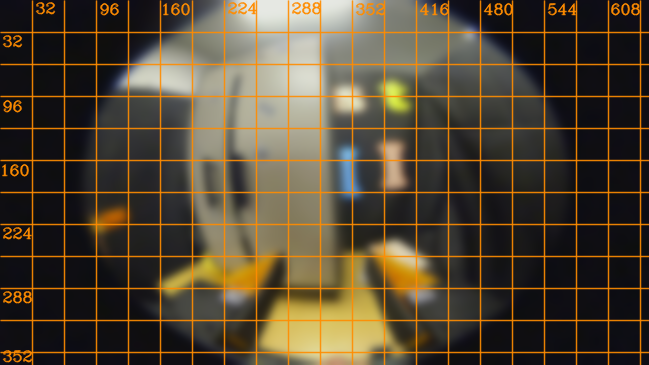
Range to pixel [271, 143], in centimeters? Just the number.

33.8

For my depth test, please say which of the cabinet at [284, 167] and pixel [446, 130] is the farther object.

pixel [446, 130]

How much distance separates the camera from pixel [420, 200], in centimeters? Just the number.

83.3

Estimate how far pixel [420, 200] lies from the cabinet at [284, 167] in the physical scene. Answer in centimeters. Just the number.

83.8

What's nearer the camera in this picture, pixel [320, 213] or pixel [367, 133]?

pixel [320, 213]

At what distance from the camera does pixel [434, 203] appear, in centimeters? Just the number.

78.0

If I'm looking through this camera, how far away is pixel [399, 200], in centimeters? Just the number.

85.4

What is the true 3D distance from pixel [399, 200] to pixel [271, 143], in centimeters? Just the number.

78.9

